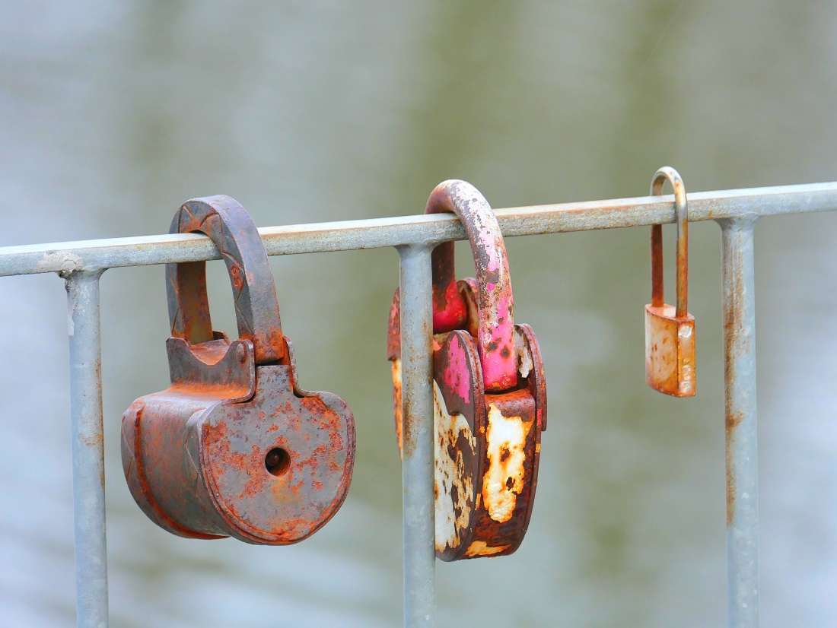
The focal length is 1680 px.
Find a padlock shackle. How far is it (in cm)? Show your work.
Position in the image: (486, 282)
Opposite edges: (453, 180), (500, 388)
Size in the image = √((500 - 453)² + (388 - 180)²) = 213 px
Physical size ≈ 7.4 cm
Depth = focal length × physical size / size in the image = 1680 × 7.4 / 213 = 58.4 cm
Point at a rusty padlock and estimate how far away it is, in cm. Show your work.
Position in the image: (477, 391)
Opposite edges: (460, 181), (487, 555)
Size in the image = √((487 - 460)² + (555 - 181)²) = 375 px
Physical size ≈ 13.1 cm
Depth = focal length × physical size / size in the image = 1680 × 13.1 / 375 = 58.7 cm
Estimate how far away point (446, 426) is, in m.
0.61
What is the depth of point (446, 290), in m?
0.63
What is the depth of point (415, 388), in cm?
61.3
